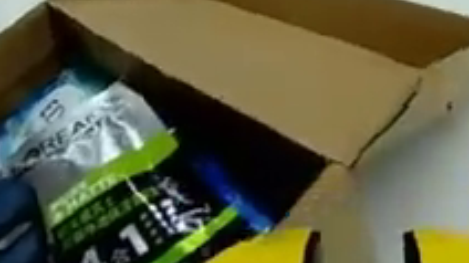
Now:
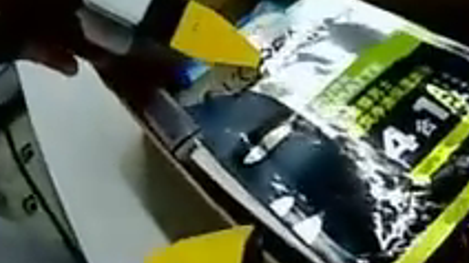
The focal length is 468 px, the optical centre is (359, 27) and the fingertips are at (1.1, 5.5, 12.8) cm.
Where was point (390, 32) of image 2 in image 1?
[142, 140]
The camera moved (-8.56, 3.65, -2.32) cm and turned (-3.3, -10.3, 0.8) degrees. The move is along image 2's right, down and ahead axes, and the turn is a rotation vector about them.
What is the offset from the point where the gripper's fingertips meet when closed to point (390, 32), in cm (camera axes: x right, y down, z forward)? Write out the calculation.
Same point in image 1: (142, 140)
Lens distortion: too large to triangulate
Depth by eye ≈ 23.9 cm
Right of the camera = (x − centre x) × depth ÷ focal length = (390 − 359) × 23.9 ÷ 468 = 1.6 cm
Down from the camera = (y − centre y) × depth ÷ focal length = (32 − 27) × 23.9 ÷ 468 = 0.3 cm
From the fingertips = (right, down, depth) − fingertips = (1.6, 0.3, 23.9) − (1.1, 5.5, 12.8) = (0.5, -5.2, 11.1) cm
If I closed now, would that point be between the fingertips? no
